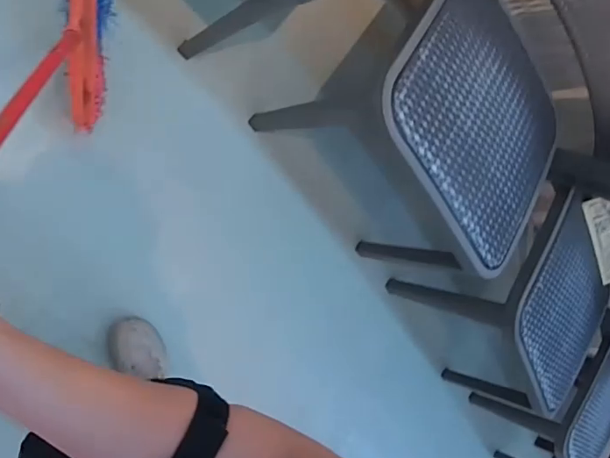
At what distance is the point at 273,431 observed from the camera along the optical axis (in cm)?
31.7

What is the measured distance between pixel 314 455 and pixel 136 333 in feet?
2.264

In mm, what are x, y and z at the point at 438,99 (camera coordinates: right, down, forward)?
(228, -204, 855)

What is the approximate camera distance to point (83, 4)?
64.4 cm

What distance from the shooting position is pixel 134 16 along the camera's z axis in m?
0.933

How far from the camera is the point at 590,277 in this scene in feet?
4.237

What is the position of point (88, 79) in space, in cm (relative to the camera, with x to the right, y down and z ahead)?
(-32.2, -23.1, 74.9)

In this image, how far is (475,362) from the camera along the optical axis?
1565 millimetres

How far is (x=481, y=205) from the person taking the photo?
3.094 feet

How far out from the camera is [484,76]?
3.056 ft

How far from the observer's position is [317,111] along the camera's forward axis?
119.6cm

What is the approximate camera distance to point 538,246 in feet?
3.647

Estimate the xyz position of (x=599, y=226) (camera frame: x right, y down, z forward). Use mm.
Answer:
(765, 5, 1222)
